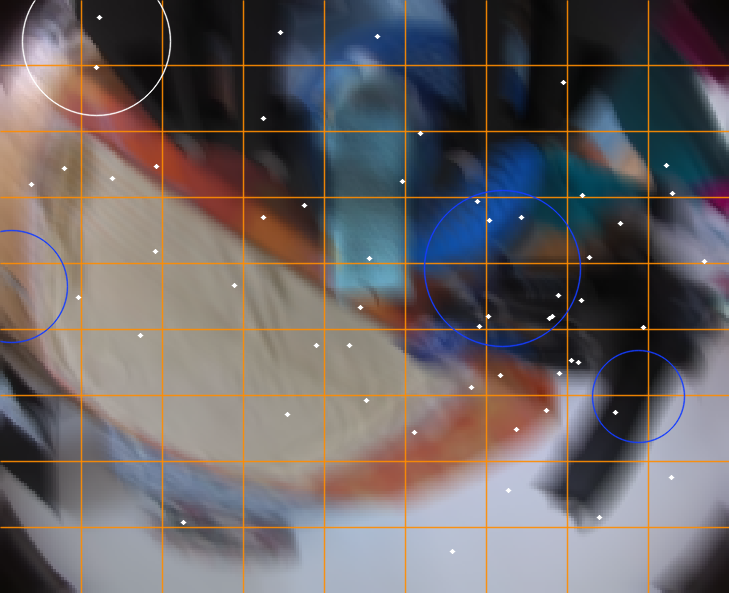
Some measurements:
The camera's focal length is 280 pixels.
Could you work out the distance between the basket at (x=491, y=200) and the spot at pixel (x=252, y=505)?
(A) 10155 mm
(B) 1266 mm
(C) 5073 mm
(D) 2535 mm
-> (B)
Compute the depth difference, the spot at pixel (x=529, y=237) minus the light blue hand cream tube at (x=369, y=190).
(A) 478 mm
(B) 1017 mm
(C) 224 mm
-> (A)
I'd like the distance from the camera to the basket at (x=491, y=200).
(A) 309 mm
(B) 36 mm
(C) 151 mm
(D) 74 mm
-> (A)
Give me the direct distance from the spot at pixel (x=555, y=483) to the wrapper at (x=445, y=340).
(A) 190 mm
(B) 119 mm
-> (B)
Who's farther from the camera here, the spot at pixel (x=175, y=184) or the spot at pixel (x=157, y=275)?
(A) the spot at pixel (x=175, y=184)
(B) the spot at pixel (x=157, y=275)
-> (B)
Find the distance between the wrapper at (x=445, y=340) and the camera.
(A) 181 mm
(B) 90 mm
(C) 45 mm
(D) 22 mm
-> (A)
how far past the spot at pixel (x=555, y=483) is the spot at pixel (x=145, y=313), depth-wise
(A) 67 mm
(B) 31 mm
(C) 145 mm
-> (C)
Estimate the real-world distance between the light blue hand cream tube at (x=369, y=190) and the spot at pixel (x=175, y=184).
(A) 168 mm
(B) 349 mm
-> (A)
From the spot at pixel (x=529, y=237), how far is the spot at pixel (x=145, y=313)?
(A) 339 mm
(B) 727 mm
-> (B)
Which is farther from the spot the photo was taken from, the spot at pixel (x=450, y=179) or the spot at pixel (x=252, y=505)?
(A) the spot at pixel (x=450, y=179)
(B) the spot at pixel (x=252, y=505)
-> (B)
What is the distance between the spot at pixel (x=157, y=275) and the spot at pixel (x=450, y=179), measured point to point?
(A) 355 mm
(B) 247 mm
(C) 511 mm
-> (B)
